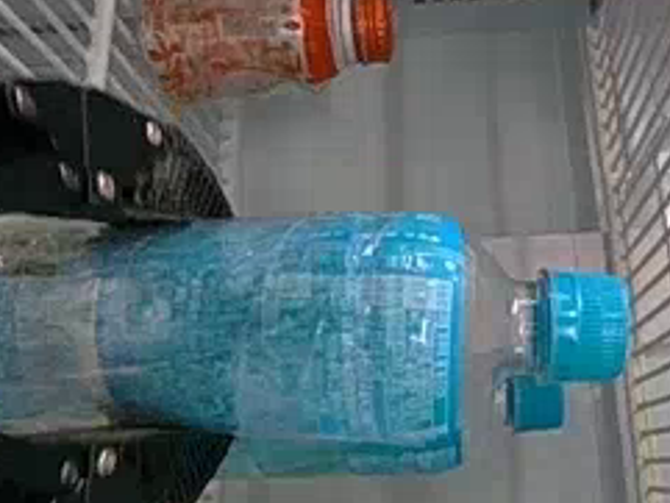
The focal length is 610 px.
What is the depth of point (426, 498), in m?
0.412
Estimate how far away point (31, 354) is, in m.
0.142
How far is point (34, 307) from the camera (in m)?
0.142
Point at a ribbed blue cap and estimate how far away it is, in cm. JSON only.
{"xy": [526, 418], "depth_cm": 26.2}
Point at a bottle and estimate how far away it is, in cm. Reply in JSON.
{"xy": [234, 40], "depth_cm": 30.8}
